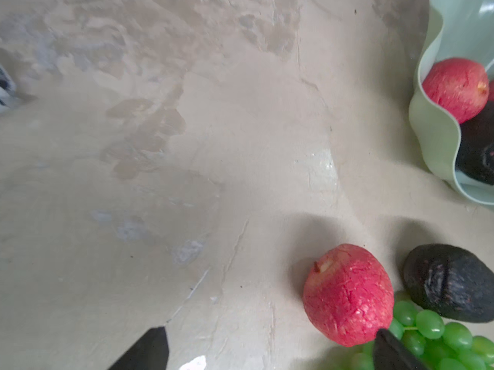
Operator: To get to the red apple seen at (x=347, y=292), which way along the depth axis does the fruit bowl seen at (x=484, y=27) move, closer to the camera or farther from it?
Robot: Closer.
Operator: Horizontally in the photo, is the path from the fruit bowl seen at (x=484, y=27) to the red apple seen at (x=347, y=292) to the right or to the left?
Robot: Left.
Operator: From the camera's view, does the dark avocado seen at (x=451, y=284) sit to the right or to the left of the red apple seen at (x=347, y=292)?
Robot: Right.
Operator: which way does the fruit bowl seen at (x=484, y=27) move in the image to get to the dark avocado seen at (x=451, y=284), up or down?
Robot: Down.
